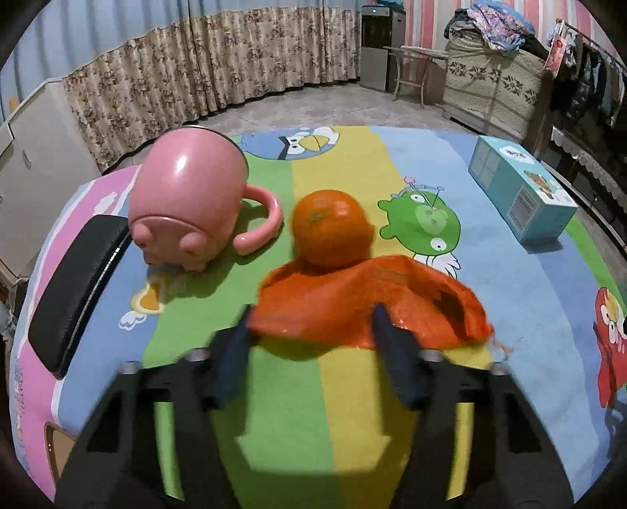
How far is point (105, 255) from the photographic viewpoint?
0.461 feet

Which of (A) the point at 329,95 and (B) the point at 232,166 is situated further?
(A) the point at 329,95

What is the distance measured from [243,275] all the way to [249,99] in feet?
8.107

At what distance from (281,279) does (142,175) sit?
10.5cm

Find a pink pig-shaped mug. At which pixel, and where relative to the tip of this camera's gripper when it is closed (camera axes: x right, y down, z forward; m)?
[188,203], offset (-0.063, -0.058, -0.021)

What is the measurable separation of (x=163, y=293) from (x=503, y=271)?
234 millimetres

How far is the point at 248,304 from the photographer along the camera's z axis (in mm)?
130

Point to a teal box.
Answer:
[521, 195]

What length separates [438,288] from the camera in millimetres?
121

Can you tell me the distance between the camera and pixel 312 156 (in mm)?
221

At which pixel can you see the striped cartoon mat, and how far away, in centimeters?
(332, 411), 9.3 centimeters

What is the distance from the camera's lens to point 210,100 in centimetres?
164.8

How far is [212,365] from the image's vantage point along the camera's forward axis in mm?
71

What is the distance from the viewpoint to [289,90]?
2142 mm

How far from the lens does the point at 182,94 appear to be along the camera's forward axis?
144.9 cm

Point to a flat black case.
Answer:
(78,289)

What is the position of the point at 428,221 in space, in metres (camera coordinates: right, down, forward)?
(0.086, -0.021, 0.165)

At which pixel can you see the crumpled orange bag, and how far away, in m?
(364,305), 0.120 m

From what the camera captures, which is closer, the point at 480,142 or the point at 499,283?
the point at 499,283

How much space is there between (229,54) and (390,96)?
1.561 meters

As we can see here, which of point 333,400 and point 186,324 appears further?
point 186,324

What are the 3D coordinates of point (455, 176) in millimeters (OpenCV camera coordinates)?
(142, -73, 205)
